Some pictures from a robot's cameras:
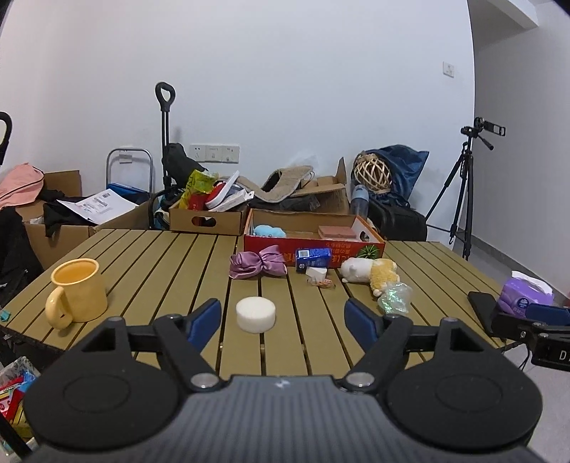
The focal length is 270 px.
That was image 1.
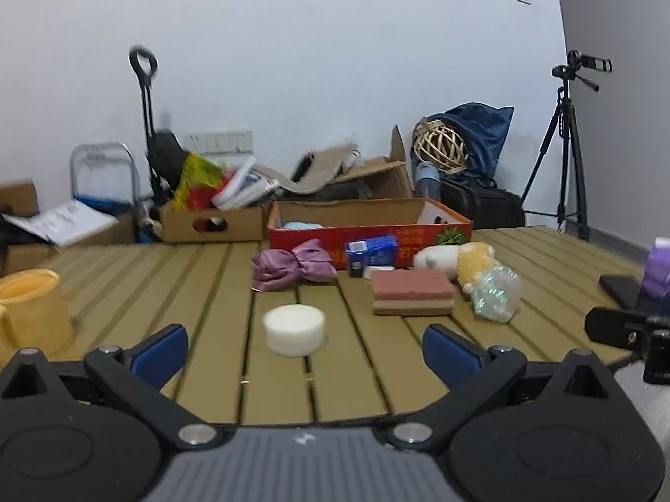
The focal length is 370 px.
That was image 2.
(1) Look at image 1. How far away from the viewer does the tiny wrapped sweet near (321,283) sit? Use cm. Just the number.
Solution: 53.2
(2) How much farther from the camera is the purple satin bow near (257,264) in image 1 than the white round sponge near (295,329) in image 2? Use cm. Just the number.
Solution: 18.3
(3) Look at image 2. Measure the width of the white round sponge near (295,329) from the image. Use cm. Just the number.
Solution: 6.0
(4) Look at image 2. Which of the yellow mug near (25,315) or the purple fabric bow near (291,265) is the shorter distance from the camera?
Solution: yellow mug
